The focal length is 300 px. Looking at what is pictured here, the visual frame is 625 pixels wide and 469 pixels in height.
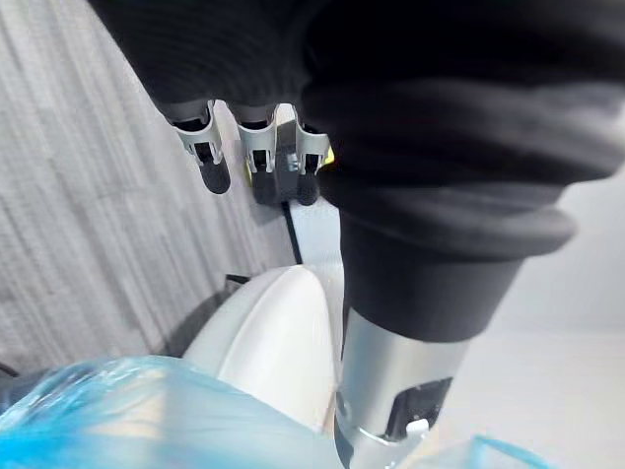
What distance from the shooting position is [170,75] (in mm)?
65

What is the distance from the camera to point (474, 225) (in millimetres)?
48

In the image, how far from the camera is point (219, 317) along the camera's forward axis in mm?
746

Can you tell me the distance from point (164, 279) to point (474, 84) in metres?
0.949

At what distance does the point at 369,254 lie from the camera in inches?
2.43

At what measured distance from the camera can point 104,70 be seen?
763mm

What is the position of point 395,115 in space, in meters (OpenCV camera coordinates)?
(0.012, -0.017, 0.044)

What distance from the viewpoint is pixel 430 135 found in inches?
1.67

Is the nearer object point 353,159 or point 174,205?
point 353,159

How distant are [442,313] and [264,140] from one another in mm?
120

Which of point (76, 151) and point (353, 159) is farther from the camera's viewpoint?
point (76, 151)

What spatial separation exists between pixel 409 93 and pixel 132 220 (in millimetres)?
892

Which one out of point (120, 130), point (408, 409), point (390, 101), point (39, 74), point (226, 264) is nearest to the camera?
point (390, 101)

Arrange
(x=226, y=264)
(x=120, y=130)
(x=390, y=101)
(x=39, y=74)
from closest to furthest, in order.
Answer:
(x=390, y=101), (x=39, y=74), (x=120, y=130), (x=226, y=264)

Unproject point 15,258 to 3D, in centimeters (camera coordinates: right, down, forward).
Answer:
(-55.0, 4.5, 56.1)

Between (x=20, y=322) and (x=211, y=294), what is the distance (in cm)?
51.8

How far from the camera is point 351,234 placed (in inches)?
2.51

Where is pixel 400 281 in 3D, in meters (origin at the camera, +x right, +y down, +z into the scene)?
(0.018, 0.010, 0.060)

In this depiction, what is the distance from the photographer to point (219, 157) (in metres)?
0.167

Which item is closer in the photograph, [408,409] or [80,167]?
[408,409]

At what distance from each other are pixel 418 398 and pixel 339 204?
64mm

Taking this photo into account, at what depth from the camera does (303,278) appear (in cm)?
89.6

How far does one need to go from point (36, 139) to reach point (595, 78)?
84.5 cm
